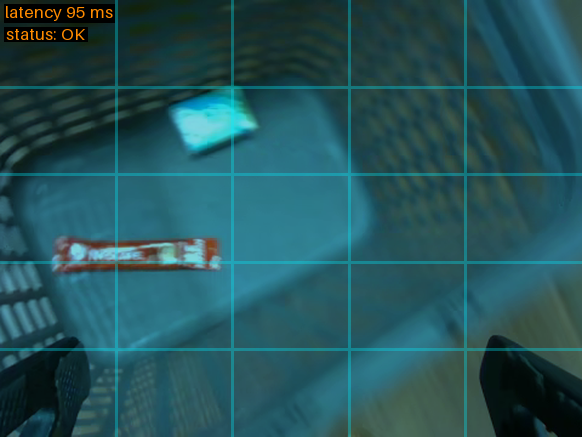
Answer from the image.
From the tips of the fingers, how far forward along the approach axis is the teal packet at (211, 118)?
~35.2cm

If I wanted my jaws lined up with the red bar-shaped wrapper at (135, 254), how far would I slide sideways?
left by 15.2cm

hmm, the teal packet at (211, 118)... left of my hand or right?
left

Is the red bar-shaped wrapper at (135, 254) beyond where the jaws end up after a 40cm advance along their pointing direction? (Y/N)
N

